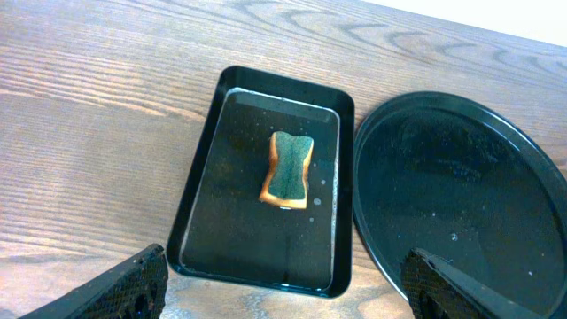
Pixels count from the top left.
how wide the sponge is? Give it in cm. 4.6 centimetres
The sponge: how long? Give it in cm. 9.0 centimetres
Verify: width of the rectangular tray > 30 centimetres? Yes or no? No
